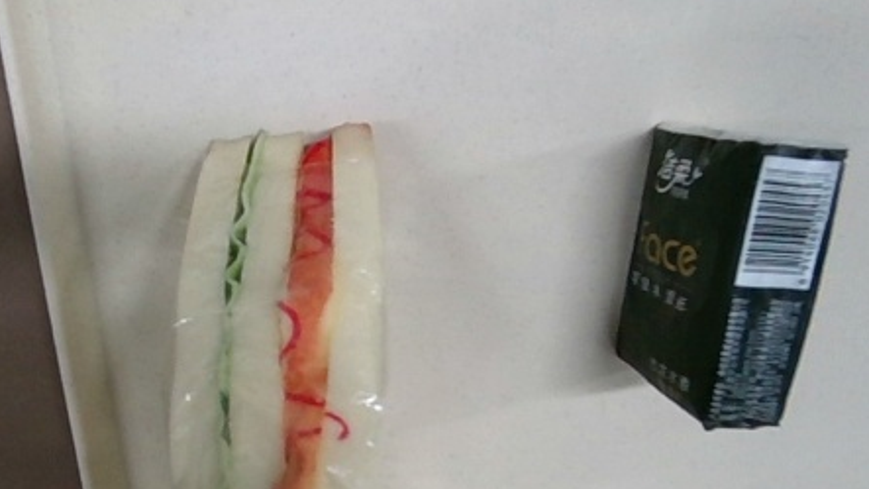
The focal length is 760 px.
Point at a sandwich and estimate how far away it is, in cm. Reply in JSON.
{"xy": [279, 397], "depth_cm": 15.7}
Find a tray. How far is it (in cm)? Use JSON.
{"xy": [524, 2], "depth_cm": 22.0}
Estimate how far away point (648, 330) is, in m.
0.233
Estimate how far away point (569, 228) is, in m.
0.240
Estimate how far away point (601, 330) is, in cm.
25.0
